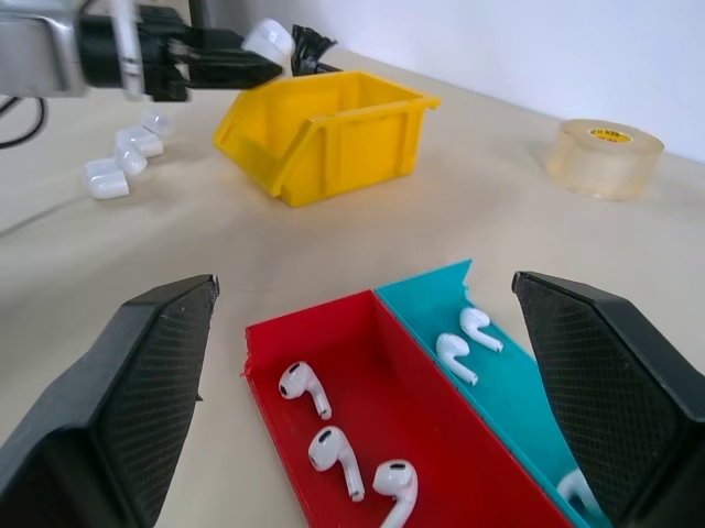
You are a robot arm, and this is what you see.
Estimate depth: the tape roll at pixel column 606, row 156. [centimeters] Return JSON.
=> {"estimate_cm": 41.6}
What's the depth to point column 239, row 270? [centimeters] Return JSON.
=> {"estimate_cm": 30.6}
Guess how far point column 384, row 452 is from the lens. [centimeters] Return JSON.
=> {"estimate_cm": 19.8}
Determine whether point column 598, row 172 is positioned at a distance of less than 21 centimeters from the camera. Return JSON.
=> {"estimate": false}
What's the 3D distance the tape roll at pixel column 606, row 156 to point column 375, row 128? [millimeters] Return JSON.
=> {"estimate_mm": 230}
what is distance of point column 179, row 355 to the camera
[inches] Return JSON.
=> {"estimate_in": 3.1}
